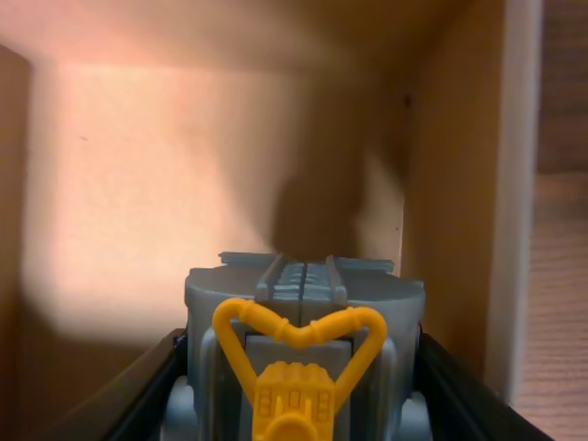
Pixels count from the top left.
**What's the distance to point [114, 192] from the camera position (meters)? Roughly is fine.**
about 0.19 m

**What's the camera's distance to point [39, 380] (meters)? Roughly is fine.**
about 0.19 m

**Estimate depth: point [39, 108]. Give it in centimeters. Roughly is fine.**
about 19 cm

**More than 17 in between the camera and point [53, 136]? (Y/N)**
N

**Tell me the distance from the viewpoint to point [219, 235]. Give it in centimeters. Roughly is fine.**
about 19 cm

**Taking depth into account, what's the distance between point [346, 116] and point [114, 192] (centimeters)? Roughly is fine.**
about 12 cm

